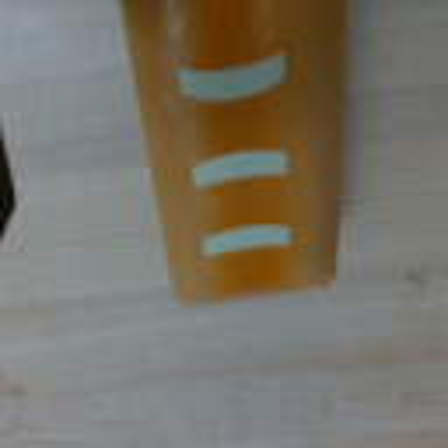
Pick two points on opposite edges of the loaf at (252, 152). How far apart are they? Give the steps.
Actual size ≈ 4.4 cm
Endpoints: (148, 152), (341, 152)
Apparent size = 341 - 148 = 193 px
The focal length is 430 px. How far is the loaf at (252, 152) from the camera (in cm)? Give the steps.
Distance from the camera = focal length * actual size / apparent size = 430 * 4.4 / 193 = 9.8 cm
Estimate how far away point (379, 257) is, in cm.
13.9
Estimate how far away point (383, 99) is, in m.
0.114
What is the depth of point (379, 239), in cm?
13.5
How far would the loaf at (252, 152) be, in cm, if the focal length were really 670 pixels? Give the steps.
Distance from the camera = focal length * actual size / apparent size = 670 * 4.4 / 193 = 15.3 cm
